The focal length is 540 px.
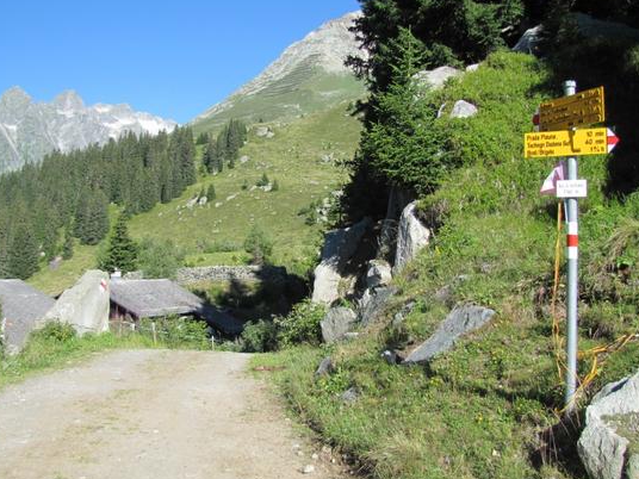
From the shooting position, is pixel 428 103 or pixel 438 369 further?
pixel 428 103

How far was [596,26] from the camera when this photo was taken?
1867 centimetres

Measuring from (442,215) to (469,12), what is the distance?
998 centimetres

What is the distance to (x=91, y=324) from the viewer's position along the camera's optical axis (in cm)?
1737

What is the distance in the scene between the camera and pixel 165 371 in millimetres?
12436

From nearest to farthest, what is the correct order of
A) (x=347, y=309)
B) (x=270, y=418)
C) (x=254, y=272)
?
(x=270, y=418), (x=347, y=309), (x=254, y=272)

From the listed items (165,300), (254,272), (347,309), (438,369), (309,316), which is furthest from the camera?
(254,272)

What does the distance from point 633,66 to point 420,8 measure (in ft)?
23.4

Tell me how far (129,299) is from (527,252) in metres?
34.4

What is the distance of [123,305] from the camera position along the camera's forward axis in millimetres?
37966

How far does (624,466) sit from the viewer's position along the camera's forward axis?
4.52 metres

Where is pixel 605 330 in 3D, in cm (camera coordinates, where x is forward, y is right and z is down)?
(648, 336, 108)

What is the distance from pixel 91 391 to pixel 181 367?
10.5 ft

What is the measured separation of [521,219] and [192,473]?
8.56m

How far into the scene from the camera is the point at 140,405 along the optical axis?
909cm

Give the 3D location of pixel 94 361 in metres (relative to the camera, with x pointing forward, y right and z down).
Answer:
(12.98, -5.39, 2.93)

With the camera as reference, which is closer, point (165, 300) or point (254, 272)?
point (165, 300)

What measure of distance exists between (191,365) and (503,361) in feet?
28.9

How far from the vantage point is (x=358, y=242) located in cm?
1826

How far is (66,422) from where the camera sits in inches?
313

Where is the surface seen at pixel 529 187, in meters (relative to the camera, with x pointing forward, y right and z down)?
(12.91, 4.95, -1.22)

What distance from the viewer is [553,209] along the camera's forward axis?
38.4ft

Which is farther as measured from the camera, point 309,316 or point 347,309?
point 309,316
